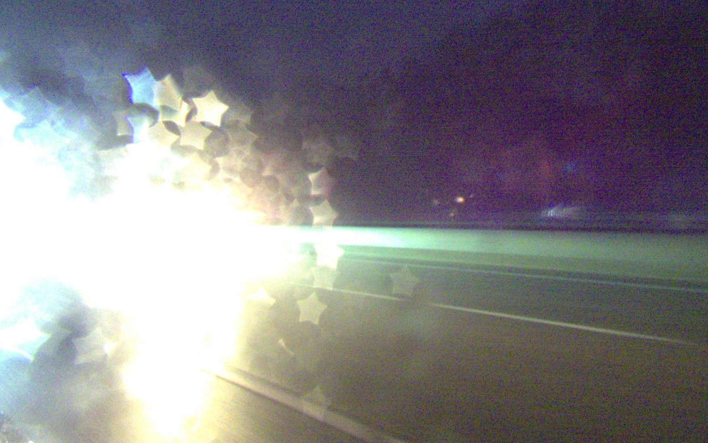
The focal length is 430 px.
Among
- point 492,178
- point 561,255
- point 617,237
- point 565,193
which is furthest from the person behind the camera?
point 492,178

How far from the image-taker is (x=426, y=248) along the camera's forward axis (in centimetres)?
1296

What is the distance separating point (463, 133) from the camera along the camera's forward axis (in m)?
60.0

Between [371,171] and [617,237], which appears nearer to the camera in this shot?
[617,237]

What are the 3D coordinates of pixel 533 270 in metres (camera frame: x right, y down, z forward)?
(4.40, 1.16, 10.70)

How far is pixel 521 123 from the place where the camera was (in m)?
54.6

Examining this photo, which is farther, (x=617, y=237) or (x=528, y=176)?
(x=528, y=176)

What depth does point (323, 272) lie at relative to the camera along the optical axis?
10638 millimetres

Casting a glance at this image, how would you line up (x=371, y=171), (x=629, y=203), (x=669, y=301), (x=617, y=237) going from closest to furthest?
(x=669, y=301)
(x=617, y=237)
(x=629, y=203)
(x=371, y=171)

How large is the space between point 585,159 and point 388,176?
20.8 metres

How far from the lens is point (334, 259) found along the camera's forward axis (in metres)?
13.5

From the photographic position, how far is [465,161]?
150ft

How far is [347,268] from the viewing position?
11.5 m

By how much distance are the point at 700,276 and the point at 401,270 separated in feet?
19.9

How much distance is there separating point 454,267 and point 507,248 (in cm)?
150

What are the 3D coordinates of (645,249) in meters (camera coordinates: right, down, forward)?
(6.25, 0.57, 9.42)

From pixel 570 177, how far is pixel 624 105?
1639 centimetres

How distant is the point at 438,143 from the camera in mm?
61363

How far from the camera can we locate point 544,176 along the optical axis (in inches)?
1563

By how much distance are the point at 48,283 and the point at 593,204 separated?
3647cm

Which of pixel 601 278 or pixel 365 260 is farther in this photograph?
pixel 365 260

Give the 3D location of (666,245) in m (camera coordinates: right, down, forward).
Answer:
(6.53, 0.48, 9.20)

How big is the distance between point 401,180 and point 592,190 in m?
20.3
